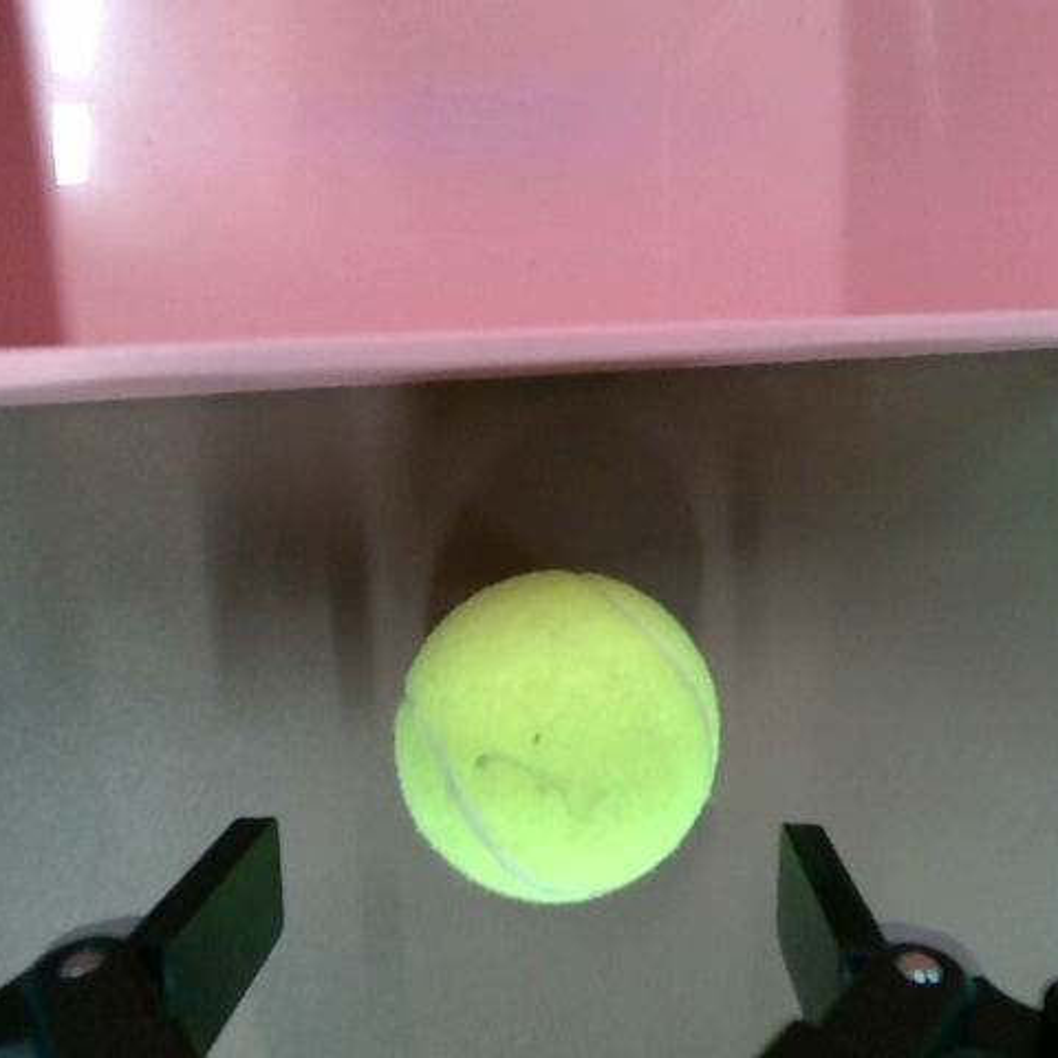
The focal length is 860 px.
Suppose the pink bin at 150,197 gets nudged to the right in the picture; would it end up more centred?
yes
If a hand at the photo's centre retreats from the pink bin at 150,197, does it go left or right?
right
